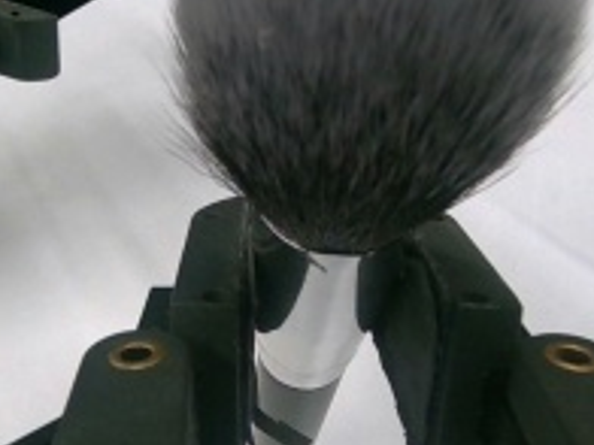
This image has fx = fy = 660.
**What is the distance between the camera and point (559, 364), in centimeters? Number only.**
7.3

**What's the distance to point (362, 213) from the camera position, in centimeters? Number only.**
6.8

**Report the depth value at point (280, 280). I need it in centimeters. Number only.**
8.7

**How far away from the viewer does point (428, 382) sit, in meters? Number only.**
0.082

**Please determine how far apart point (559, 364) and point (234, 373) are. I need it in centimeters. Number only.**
3.7

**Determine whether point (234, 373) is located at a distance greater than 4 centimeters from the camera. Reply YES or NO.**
YES

